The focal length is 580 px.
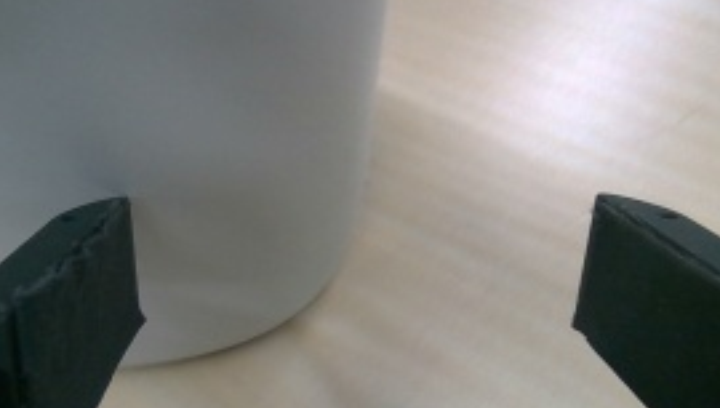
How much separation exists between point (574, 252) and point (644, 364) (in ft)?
0.351

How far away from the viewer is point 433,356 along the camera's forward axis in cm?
16.5

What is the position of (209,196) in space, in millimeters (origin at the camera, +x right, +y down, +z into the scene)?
(-28, -2, 107)

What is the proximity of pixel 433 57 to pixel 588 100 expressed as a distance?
62 mm

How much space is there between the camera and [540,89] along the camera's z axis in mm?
233

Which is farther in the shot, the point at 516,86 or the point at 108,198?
the point at 516,86

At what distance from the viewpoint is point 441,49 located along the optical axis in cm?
24.6

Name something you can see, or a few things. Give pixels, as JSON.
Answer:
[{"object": "white wall", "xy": [73, 65]}]

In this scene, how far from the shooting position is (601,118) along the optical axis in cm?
22.5

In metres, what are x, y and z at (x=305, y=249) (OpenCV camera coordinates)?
(-0.015, 0.012, 0.156)

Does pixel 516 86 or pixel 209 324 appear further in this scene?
pixel 516 86

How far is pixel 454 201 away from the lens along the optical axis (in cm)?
19.8

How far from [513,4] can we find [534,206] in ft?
0.378

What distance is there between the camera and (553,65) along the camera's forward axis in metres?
0.243

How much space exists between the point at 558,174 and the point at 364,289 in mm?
82

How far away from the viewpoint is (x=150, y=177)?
0.095 meters

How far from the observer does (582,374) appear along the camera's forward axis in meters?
0.165

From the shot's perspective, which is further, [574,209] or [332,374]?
[574,209]
